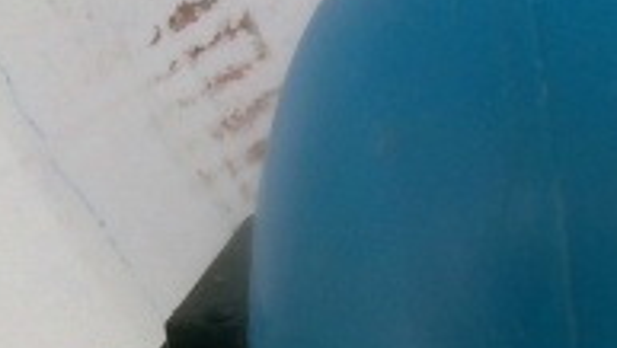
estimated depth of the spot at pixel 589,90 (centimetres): 7.0
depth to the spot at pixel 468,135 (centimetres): 7.0
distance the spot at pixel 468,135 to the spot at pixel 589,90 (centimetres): 1.4
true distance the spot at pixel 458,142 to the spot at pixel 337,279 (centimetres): 1.9
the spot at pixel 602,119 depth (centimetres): 6.9
